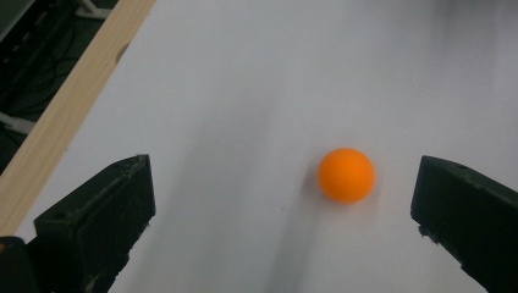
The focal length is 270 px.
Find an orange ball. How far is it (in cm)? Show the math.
Position in the image: (346, 167)
Edge pixels: (318, 176), (374, 176)
Size in pixels = 374 - 318 = 56 px
Real size ≈ 3.8 cm
Depth = focal length × real size / size in pixels = 270 × 3.8 / 56 = 18.3 cm
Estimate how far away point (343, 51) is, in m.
0.264
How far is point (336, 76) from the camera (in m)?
0.254
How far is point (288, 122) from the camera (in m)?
0.246
